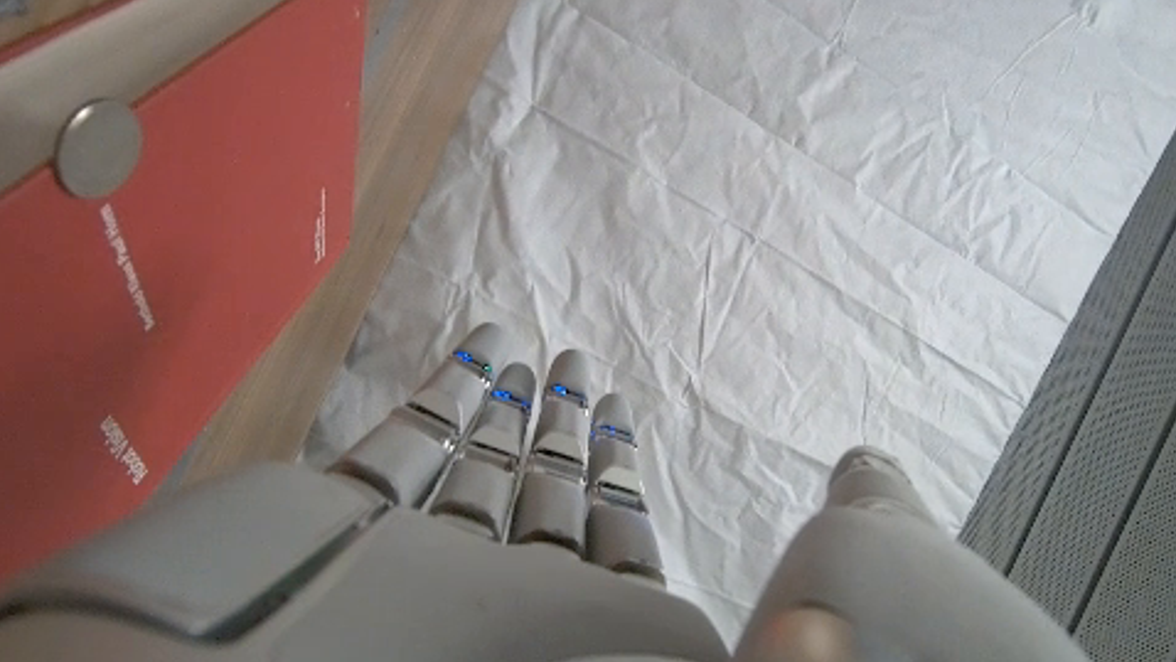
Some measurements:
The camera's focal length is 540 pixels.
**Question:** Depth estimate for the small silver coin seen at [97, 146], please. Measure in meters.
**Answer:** 0.132 meters

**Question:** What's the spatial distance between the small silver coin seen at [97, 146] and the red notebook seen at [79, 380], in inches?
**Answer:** 2.8 inches

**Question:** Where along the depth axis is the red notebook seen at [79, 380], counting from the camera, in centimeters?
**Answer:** 16.6 centimeters

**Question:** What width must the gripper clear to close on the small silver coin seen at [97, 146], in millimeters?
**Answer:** 24 millimeters

